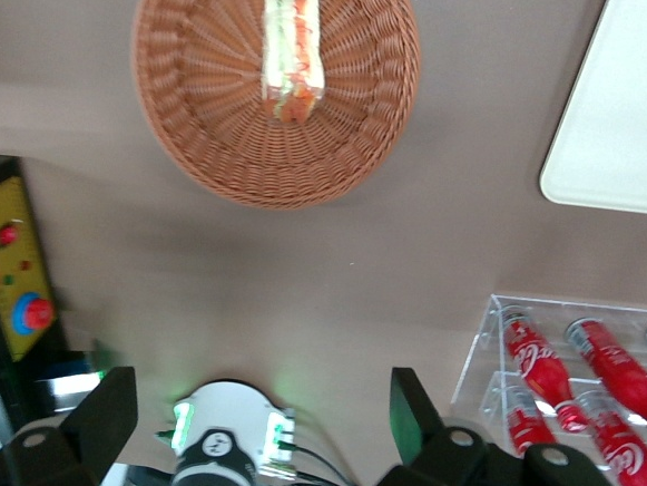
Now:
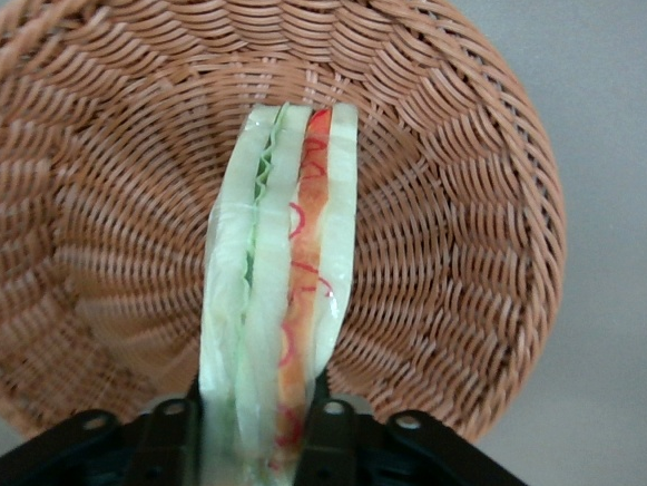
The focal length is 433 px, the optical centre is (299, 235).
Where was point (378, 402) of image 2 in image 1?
[352, 140]
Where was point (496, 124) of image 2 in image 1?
out of view
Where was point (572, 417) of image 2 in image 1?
[466, 144]
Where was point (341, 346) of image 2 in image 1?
[329, 112]
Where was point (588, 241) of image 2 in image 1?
[449, 33]
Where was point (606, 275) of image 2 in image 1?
[464, 52]
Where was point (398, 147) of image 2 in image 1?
out of view
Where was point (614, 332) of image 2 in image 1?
[476, 86]
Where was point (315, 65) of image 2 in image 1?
out of view
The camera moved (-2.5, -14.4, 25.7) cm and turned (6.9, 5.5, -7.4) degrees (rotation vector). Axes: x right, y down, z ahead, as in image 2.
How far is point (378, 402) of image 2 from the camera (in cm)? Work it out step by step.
Same point in image 1: (352, 140)
Lens distortion: small
With the camera's turn undone = (352, 140) rotated by (-6.9, -5.5, 7.4) degrees = (318, 199)
Disparity in y = 199 − 402 = -203 px
Pixels from centre = 199 − 235 = -36 px
Depth = (focal length × move down − pixels from centre × move ahead) ÷ disparity = (433 × (-14.4) − (-36) × 25.7) ÷ (-203) = (-6235.2 − (-925.2)) ÷ (-203) = -5310 ÷ (-203) = 26.2 cm
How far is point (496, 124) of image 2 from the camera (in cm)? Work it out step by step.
Same point in image 1: out of view, so can't triangulate
Estimated depth ≈ 17.6 cm
